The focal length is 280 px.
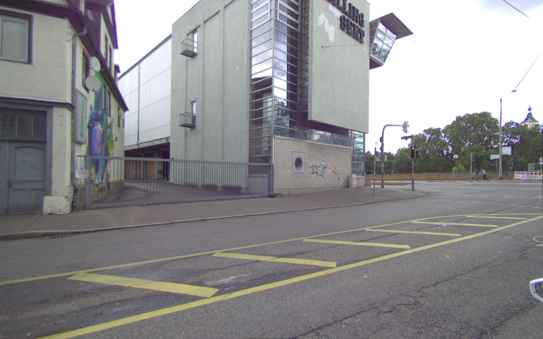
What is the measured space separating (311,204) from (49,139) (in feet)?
33.5

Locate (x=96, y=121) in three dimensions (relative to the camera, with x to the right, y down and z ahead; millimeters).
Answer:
(-9083, -2477, 14301)

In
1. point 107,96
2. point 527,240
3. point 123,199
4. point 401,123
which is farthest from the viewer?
point 401,123

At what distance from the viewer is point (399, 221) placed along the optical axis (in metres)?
8.07

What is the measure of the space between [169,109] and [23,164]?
19326mm

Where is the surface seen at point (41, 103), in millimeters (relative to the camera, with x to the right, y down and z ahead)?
(-7674, -2173, 9212)

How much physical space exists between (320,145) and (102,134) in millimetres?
14341

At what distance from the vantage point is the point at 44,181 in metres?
9.32

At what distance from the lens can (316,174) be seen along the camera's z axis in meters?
20.9

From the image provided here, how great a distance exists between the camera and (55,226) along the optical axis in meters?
7.50

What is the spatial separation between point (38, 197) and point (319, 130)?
672 inches

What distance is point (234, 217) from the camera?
9346 millimetres

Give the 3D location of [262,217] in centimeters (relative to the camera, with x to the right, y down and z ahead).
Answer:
(-36, 146, 916)

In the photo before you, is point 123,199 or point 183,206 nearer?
point 183,206

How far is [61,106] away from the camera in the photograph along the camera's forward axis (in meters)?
9.48

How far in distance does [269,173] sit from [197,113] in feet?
34.5

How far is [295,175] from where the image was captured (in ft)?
63.1

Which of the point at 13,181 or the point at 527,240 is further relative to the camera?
the point at 13,181

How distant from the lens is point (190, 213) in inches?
389

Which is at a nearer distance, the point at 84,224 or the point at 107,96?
the point at 84,224

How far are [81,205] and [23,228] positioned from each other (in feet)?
11.7

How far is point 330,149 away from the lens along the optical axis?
22240mm

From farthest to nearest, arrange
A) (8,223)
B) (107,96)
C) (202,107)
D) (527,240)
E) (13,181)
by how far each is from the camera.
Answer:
(202,107) > (107,96) > (13,181) > (8,223) > (527,240)
